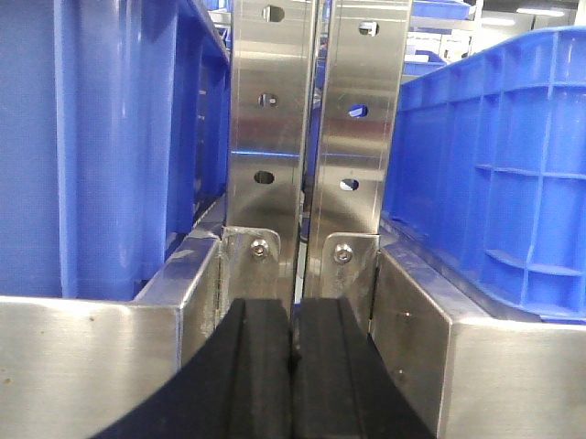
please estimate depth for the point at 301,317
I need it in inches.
3.9 in
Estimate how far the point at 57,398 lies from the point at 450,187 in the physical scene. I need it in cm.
29.7 cm
